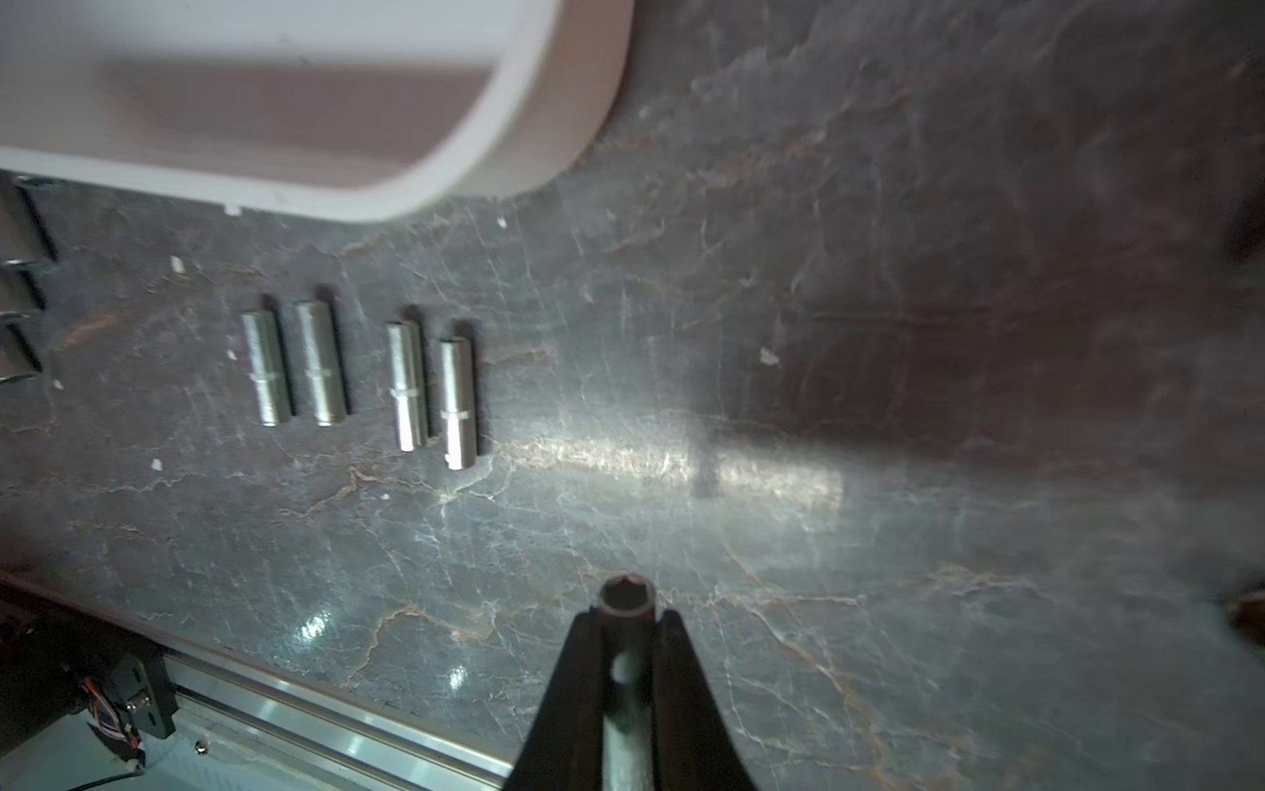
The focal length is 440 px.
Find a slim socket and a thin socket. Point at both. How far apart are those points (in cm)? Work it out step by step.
Slim socket: at (402, 331), depth: about 16.2 cm
Thin socket: at (257, 320), depth: about 18.3 cm
Offset across the image: about 7.1 cm
Depth offset = 18.3 - 16.2 = 2.1 cm
Straight-line distance = sqrt(offset across the image^2 + depth offset^2) = sqrt(7.1^2 + 2.1^2) = 7.4 cm
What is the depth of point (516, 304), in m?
0.155
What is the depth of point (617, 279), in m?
0.142
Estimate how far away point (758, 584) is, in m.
0.153
